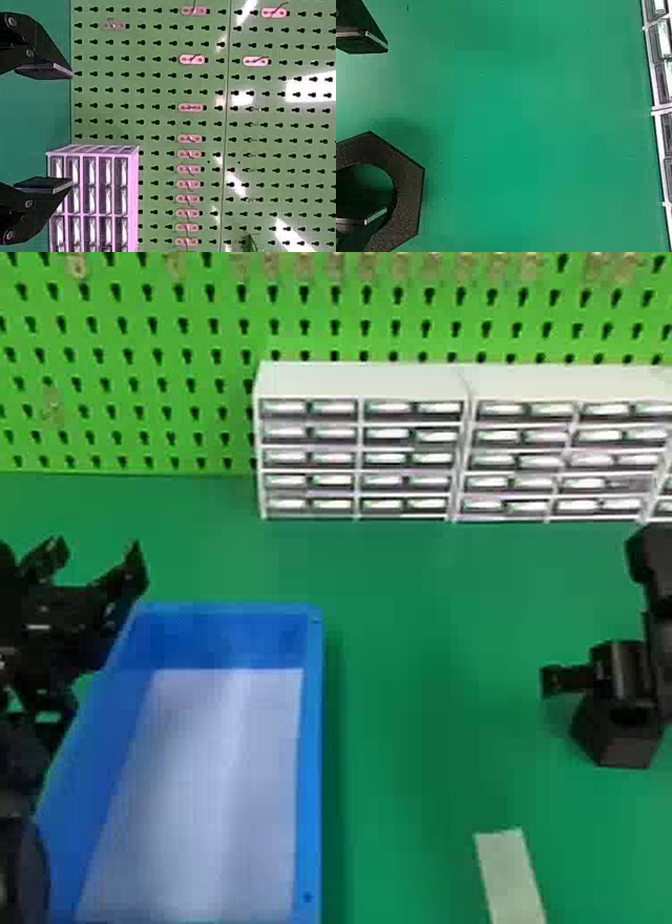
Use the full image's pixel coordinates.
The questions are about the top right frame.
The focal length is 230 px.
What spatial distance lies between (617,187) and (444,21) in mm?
355

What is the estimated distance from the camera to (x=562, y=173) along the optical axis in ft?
1.066

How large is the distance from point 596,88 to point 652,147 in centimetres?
15.6

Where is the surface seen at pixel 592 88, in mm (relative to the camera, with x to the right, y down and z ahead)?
(143, -60, 374)

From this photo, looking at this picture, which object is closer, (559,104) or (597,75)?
(559,104)

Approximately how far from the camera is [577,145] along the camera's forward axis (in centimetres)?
34.4

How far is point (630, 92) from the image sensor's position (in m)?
0.414

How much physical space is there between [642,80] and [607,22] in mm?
125

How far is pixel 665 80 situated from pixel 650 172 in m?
0.166

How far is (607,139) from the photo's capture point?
1.221 ft

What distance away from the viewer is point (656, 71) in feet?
1.399

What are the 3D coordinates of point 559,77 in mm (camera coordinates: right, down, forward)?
(83, -74, 348)

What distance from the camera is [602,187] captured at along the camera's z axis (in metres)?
0.352

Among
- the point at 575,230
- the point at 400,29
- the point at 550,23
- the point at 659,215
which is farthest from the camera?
the point at 659,215

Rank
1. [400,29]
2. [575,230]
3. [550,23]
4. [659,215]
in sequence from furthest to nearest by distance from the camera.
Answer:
[659,215] → [550,23] → [575,230] → [400,29]

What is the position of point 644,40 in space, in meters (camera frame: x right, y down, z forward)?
(0.272, -0.167, 0.452)

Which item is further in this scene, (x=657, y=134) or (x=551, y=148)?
(x=657, y=134)

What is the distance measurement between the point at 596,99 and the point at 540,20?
15.3cm

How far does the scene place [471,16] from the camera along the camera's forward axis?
1.004 ft

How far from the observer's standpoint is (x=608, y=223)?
0.347 meters

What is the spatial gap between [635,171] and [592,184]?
99 mm

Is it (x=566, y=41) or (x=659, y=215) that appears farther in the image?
(x=659, y=215)

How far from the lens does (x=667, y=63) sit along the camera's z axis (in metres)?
0.409
